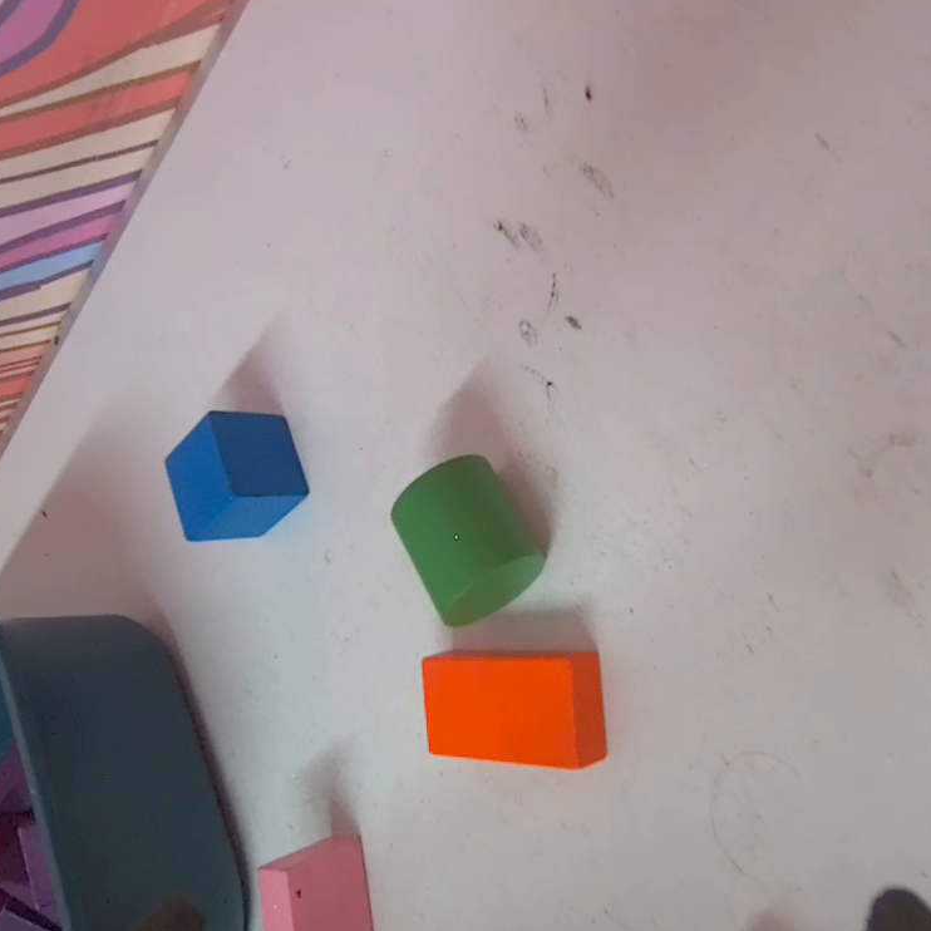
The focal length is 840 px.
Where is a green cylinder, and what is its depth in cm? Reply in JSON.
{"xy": [477, 558], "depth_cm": 20.7}
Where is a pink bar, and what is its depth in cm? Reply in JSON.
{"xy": [310, 887], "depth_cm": 25.0}
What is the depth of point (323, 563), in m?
0.28
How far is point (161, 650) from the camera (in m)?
0.33
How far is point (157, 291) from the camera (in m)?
0.34
